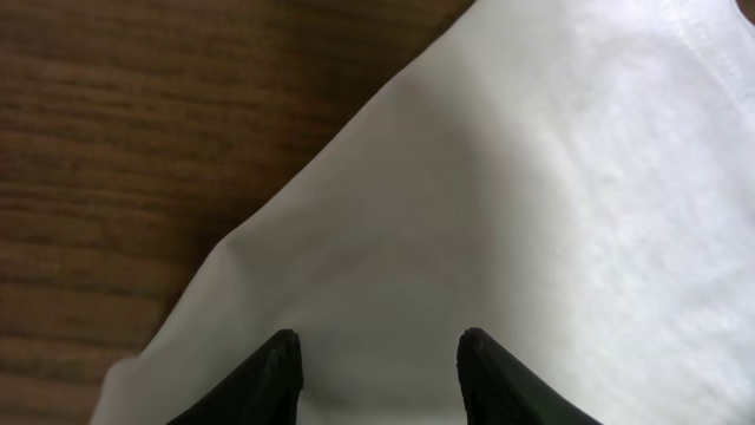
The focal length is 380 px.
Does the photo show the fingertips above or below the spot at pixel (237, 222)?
below
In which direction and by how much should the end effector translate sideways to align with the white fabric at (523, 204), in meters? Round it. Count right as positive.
+0.04
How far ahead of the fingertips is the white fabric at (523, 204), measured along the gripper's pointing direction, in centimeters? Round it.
3
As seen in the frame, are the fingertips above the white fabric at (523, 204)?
no
